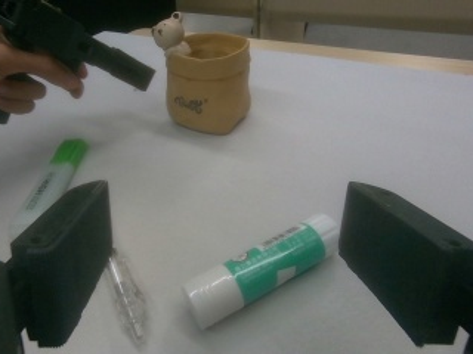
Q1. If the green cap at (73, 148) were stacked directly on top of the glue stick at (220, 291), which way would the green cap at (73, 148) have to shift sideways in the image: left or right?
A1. Right.

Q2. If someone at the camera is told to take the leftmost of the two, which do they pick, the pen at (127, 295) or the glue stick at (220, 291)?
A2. The pen.

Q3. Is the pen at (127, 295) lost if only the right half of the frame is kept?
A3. Yes.

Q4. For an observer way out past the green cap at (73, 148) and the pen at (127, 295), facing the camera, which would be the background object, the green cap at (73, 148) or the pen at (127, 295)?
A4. The pen.

